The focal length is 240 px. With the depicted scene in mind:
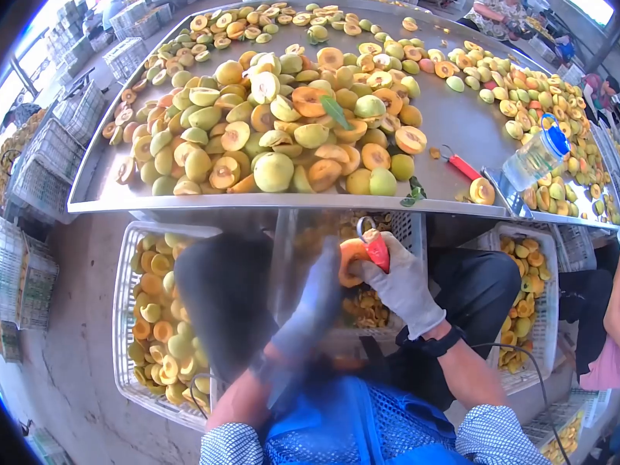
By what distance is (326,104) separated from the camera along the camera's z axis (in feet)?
1.177

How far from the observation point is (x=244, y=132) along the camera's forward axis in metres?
0.381

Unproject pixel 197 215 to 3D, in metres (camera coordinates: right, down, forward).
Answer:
(-0.294, -0.044, 0.568)

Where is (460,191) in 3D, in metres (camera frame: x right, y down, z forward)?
(0.321, -0.091, 0.431)

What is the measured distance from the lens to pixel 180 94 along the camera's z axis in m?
0.366

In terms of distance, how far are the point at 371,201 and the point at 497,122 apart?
0.571 meters

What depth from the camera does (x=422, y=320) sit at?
27.0cm

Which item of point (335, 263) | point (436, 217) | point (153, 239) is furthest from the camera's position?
point (436, 217)

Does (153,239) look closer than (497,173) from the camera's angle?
No

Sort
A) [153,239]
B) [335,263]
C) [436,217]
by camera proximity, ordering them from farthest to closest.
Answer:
[436,217], [153,239], [335,263]

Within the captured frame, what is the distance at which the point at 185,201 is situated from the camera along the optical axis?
1.255 feet

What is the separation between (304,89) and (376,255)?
316mm

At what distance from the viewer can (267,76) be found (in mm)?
350

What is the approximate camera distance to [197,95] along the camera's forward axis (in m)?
0.358

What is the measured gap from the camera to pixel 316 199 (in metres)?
0.372

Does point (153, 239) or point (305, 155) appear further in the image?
point (153, 239)

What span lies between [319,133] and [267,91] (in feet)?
0.422

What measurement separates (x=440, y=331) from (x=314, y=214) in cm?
59.6

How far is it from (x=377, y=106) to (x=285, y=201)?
0.249m

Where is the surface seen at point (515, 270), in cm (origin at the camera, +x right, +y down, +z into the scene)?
(36.4, 6.6, 30.2)

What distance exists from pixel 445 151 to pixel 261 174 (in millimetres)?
425

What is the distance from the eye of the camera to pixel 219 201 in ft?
1.240
